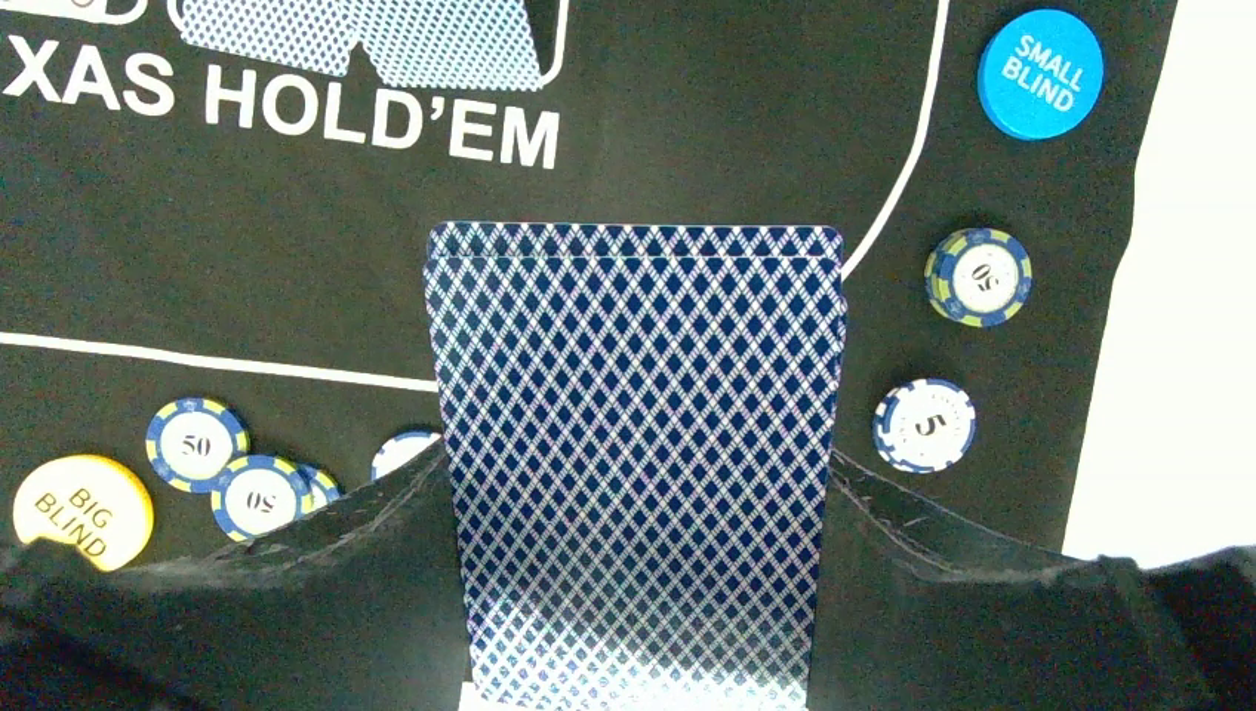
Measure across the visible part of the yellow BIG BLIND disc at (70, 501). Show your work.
Physical size ≈ 5.3 cm
Opposite edges: (21, 483), (153, 532)
Size in pixels = sqrt((153 - 21)^2 + (532 - 483)^2) = 141 px
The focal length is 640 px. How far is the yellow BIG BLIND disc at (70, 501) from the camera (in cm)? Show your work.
Distance = focal length * physical size / size in pixels = 640 * 5.3 / 141 = 24.1 cm
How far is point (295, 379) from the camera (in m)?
0.260
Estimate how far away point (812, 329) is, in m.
0.095
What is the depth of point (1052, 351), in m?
0.277
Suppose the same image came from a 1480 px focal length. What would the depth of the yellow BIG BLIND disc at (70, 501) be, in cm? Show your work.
Distance = focal length * physical size / size in pixels = 1480 * 5.3 / 141 = 55.6 cm
